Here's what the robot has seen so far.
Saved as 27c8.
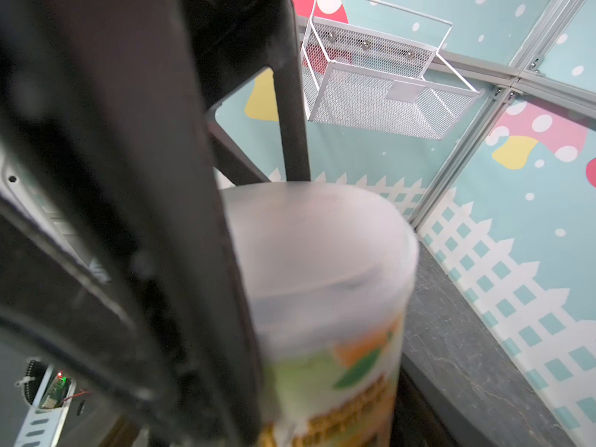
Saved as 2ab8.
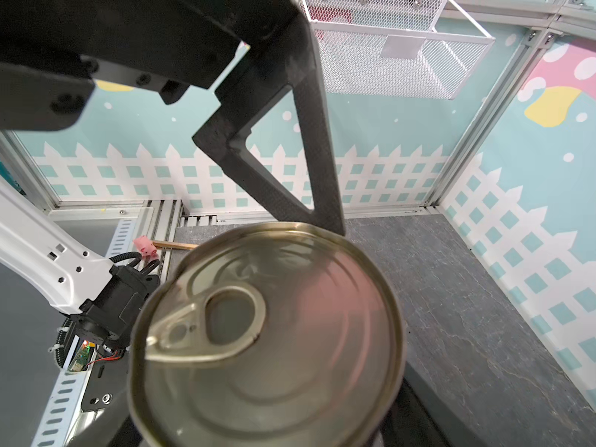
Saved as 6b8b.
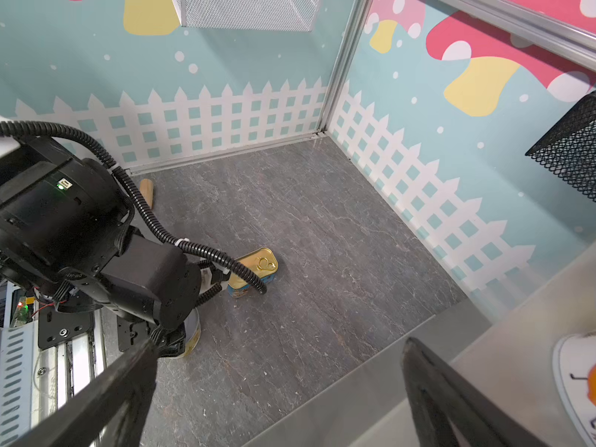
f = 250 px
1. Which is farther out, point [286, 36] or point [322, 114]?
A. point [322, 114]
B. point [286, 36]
A. point [322, 114]
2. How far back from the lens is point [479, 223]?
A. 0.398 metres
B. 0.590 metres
B. 0.590 metres
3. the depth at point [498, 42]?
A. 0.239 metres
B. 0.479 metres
B. 0.479 metres
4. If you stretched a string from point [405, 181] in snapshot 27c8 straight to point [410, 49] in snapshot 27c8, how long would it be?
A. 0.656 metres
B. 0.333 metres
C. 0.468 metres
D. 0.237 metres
B. 0.333 metres
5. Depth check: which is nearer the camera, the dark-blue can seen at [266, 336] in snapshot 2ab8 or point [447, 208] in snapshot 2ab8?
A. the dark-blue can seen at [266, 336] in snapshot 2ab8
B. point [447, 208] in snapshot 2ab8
A. the dark-blue can seen at [266, 336] in snapshot 2ab8
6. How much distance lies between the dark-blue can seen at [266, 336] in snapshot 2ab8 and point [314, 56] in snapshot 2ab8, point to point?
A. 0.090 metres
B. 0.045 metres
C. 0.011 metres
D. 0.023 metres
A. 0.090 metres
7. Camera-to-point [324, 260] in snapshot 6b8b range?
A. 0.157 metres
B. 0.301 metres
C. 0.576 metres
C. 0.576 metres
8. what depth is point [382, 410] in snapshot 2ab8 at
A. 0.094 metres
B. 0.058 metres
B. 0.058 metres
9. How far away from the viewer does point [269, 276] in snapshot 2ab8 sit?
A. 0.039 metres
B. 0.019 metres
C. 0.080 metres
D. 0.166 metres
C. 0.080 metres
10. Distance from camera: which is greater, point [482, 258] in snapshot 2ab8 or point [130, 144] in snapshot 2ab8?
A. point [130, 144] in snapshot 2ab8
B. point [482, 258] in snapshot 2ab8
B. point [482, 258] in snapshot 2ab8
